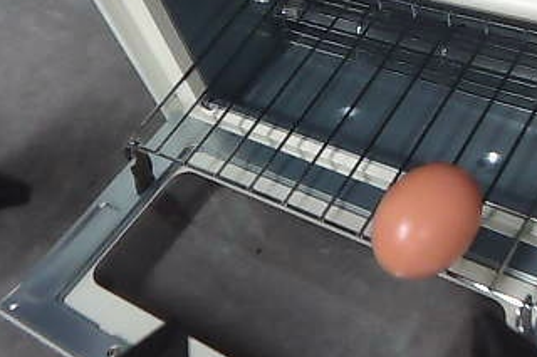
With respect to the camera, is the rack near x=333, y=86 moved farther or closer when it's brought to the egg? Closer.
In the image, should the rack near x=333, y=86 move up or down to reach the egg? Down.
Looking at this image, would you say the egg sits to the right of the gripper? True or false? True.
